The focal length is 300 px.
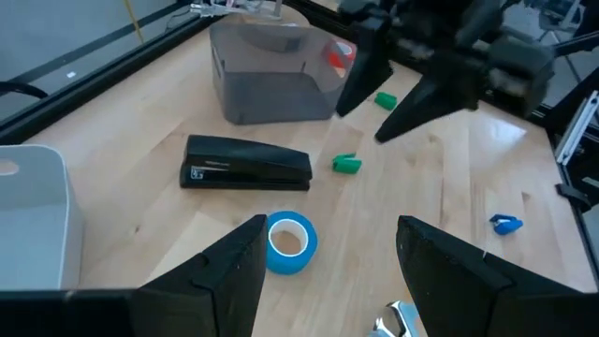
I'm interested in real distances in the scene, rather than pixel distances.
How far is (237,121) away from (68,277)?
10.40 inches

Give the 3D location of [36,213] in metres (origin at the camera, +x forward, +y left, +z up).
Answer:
(0.287, 0.254, -0.040)

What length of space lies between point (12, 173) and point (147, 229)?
118 mm

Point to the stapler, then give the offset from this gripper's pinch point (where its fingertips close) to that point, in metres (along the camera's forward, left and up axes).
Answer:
(245, 163), offset (0.226, 0.072, 0.028)

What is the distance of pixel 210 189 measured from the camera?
0.354 metres

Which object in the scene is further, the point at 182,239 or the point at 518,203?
the point at 518,203

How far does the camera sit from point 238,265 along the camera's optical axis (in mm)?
73

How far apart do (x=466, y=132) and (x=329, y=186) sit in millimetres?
340

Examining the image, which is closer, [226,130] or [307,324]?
[307,324]

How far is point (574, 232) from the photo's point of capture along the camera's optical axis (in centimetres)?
47.2

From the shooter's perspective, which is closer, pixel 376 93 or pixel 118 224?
pixel 118 224

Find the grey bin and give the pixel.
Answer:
(267, 69)

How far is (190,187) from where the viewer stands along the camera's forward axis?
34.7 cm

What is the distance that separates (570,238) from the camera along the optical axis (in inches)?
18.18

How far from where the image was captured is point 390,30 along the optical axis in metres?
0.261

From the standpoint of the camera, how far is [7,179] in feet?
0.845

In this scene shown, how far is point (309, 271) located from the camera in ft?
1.056

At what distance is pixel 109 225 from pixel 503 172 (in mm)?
590

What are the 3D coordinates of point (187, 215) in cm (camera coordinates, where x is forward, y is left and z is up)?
(32.7, 12.4, -4.7)
